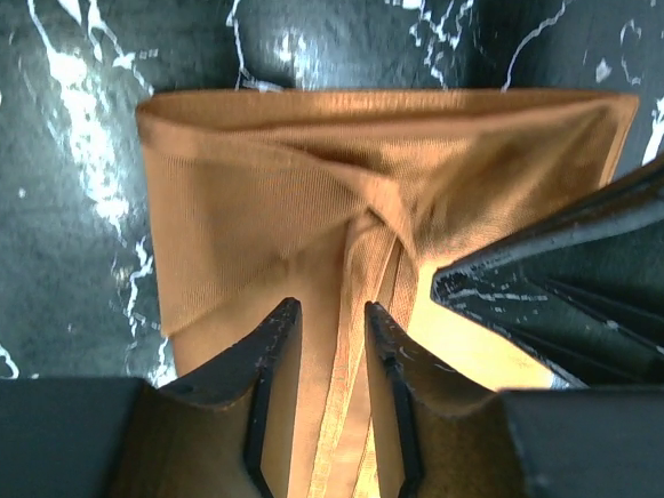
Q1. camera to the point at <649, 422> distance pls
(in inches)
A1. 1.2 inches

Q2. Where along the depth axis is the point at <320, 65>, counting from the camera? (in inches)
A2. 5.2 inches

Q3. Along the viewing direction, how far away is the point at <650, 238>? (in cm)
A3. 10.0 centimeters

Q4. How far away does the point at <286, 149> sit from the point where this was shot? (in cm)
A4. 13.7 centimeters

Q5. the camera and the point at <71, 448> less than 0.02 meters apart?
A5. no

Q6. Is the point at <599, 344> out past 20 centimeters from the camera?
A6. no

